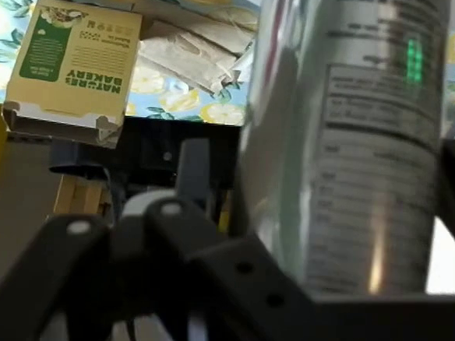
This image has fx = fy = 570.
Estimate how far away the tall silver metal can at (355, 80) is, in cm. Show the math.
Physical size ≈ 5.0 cm
Edges: (251, 72), (443, 88)
Size in the image = √((443 − 251)² + (88 − 72)²) = 193 px
Distance = focal length × physical size / size in the image = 570 × 5.0 / 193 = 14.8 cm
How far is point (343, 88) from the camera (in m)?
0.137
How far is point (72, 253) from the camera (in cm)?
10.5
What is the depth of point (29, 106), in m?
0.646
